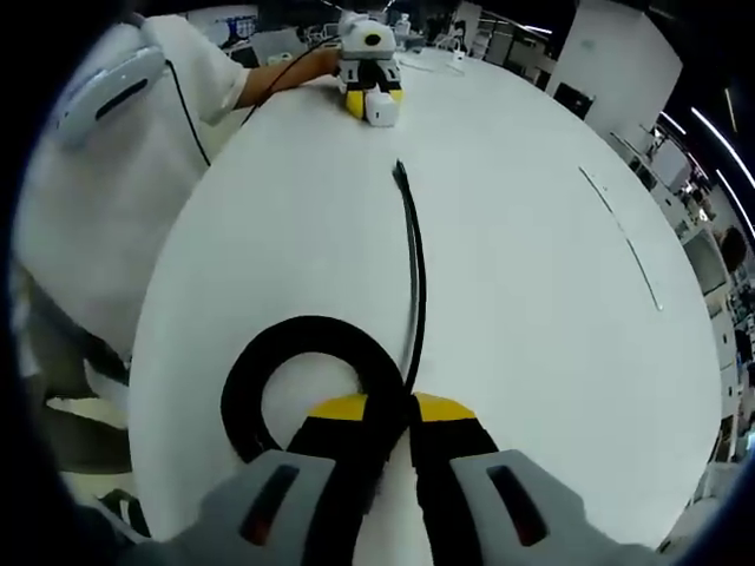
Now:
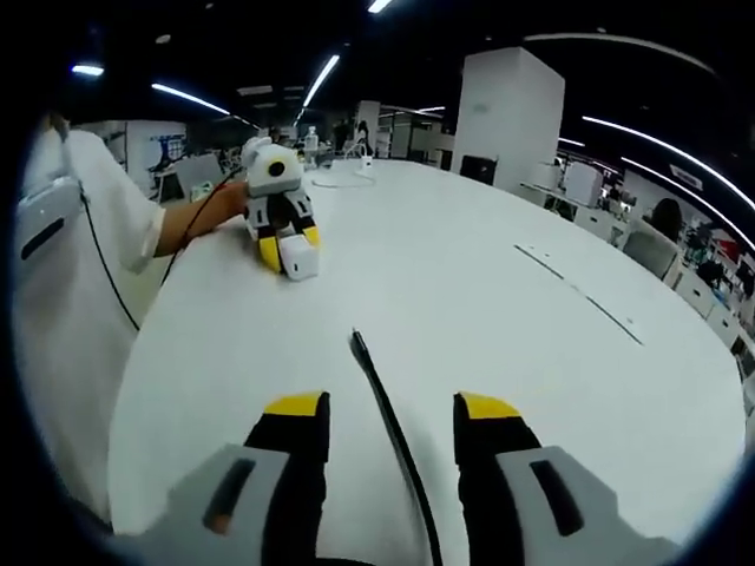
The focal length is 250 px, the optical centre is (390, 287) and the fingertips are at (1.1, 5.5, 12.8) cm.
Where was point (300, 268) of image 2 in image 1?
[381, 116]
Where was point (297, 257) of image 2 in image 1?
[380, 108]
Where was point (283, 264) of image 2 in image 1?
[366, 112]
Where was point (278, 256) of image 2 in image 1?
[363, 105]
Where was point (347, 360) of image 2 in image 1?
[389, 183]
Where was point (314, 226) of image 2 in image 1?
[400, 90]
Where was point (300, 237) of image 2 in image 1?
[385, 95]
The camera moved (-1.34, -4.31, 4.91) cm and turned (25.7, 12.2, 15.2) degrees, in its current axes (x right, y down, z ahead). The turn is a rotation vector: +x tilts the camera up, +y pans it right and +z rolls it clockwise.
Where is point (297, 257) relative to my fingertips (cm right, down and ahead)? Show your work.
Match in image 1: (380, 108)
Lens distortion: too large to triangulate
Estimated depth ≈ 25.2 cm
Right of the camera ≈ -9.8 cm
Down from the camera ≈ -3.2 cm
Offset = (right, down, depth) - fingertips = (-9.8, -3.2, 25.2) - (1.1, 5.5, 12.8) = (-10.9, -8.7, 12.4) cm
Would closing now pinch that exact spot? no
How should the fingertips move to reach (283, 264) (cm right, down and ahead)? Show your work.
Match in image 1: (366, 112)
Lens distortion: too large to triangulate
Estimated depth ≈ 27.7 cm
Right of the camera ≈ -12.6 cm
Down from the camera ≈ -2.7 cm
Offset = (right, down, depth) - fingertips = (-12.6, -2.7, 27.7) - (1.1, 5.5, 12.8) = (-13.7, -8.2, 14.9) cm
Would closing now pinch that exact spot? no
